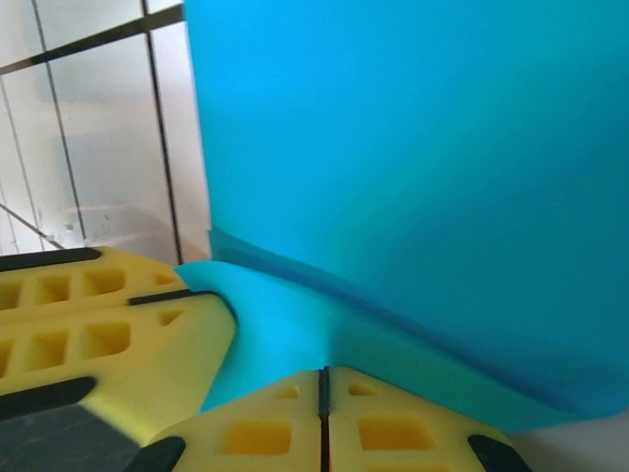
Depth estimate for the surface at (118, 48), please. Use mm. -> Depth: 133 millimeters.
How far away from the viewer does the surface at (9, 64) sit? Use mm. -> 231 millimeters.
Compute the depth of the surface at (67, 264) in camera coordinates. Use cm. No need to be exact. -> I'd estimate 11 centimeters.
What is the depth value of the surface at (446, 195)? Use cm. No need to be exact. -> 6 centimeters.
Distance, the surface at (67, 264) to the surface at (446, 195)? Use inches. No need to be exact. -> The distance is about 4 inches.
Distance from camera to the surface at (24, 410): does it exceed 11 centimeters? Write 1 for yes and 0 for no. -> 0
